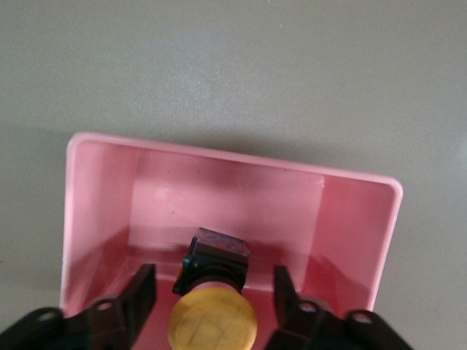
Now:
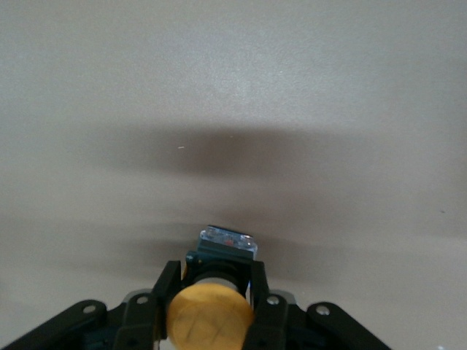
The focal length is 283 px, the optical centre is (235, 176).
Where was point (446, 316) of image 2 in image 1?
out of view
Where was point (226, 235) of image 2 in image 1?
moved
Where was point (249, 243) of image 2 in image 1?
moved
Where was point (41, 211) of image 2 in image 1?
out of view
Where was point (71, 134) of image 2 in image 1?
out of view
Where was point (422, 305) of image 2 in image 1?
out of view
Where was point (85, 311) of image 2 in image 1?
on the gripper
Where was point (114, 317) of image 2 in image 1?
on the gripper
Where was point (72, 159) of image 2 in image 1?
out of view
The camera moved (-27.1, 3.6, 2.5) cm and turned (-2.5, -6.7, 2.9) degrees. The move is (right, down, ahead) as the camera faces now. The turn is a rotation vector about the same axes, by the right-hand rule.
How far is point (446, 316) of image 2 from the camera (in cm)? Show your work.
Same point in image 1: out of view, so can't triangulate
Depth by eye ≈ 19.9 cm
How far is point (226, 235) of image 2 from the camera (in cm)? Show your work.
Same point in image 1: it moved, so can't triangulate
Depth by eye ≈ 18.0 cm
